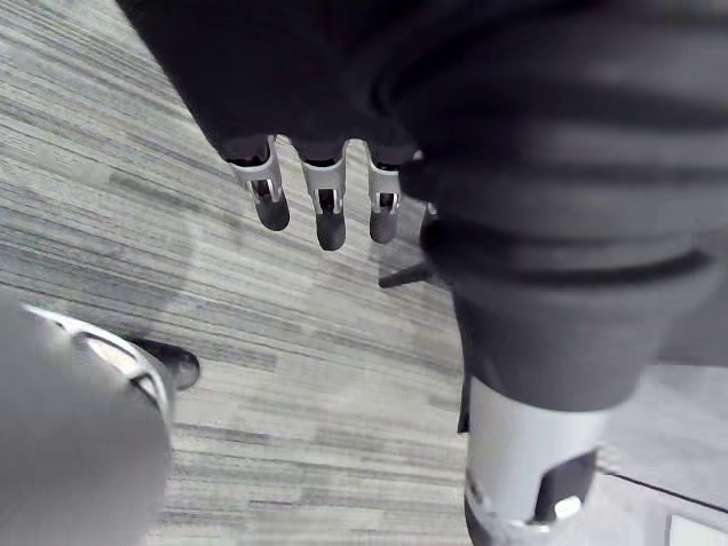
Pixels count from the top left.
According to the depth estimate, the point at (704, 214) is 55mm from the camera.
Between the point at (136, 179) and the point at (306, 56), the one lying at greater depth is the point at (136, 179).
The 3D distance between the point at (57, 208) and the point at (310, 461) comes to 543mm.
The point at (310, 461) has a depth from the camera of 606mm.
